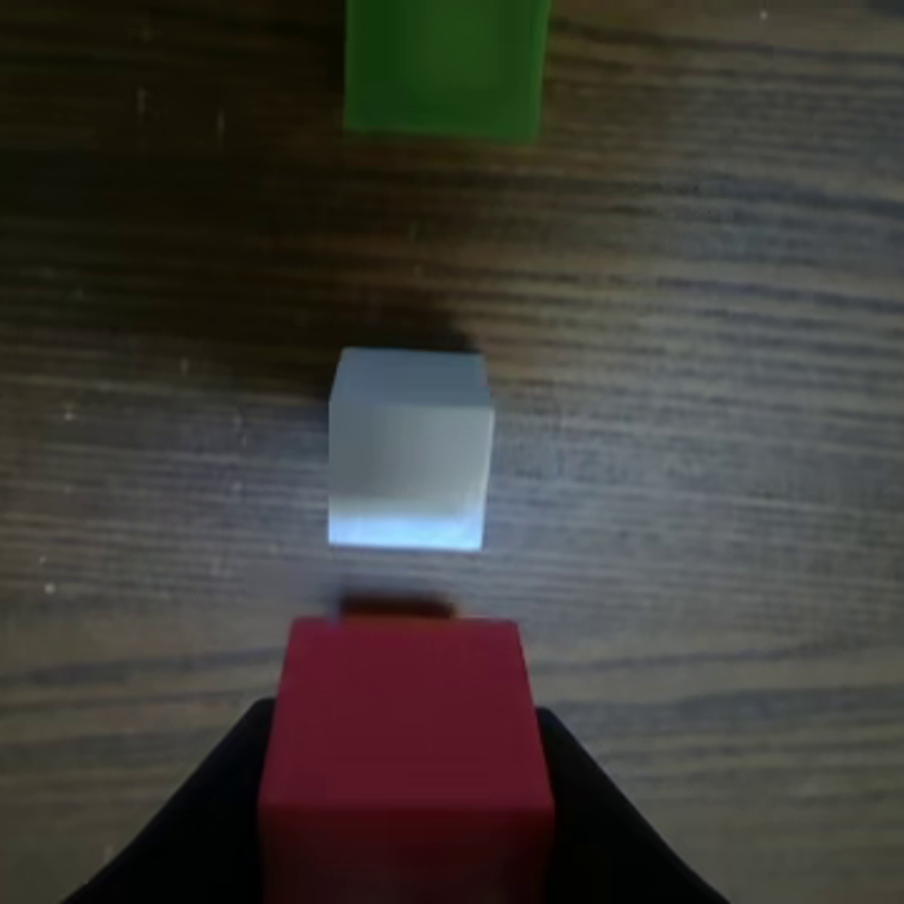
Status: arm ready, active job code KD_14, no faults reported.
(1) Quick check: width of the pale grey-white cube at <410, 450>?
Solution: 2.5 centimeters
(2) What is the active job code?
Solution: KD_14
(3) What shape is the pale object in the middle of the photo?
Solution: A cube
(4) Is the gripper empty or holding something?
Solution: Holding something
(5) Find the depth of the pale grey-white cube at <410, 450>.
Solution: 12.7 centimeters
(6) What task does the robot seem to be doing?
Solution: Moving or stacking blocks
